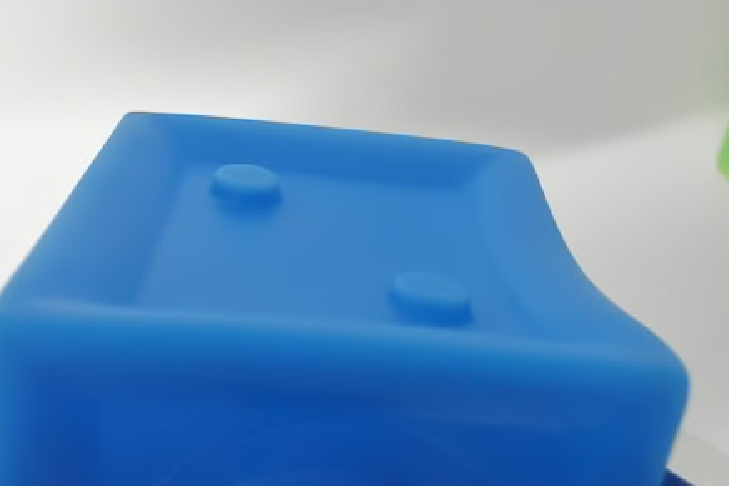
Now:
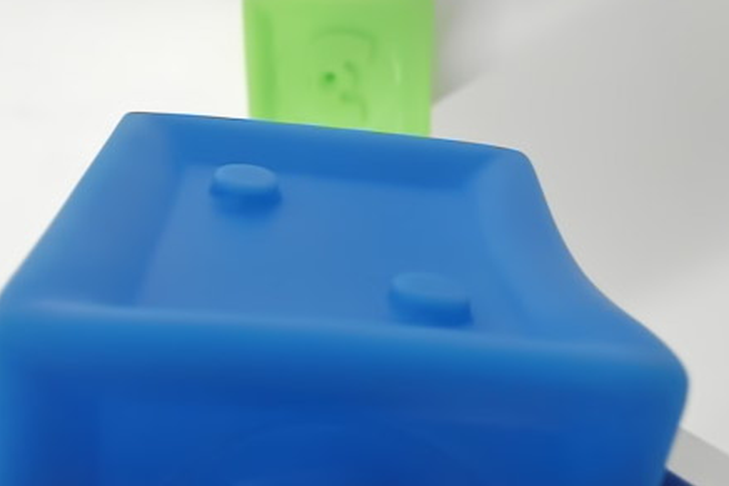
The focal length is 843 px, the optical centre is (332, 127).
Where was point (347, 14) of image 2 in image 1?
out of view
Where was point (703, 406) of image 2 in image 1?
out of view
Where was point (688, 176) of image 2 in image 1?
out of view
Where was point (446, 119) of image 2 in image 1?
out of view
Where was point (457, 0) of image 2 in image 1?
out of view
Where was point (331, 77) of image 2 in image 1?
out of view
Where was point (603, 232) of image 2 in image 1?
out of view
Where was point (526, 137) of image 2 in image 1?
out of view
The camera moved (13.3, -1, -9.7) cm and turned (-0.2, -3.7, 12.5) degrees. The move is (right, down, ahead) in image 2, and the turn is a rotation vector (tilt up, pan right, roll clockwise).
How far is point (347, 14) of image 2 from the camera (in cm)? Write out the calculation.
Match in image 1: out of view, so can't triangulate
Depth by eye: about 24.0 cm
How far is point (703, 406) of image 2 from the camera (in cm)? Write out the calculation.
Match in image 1: out of view, so can't triangulate
Depth by eye: about 33.7 cm
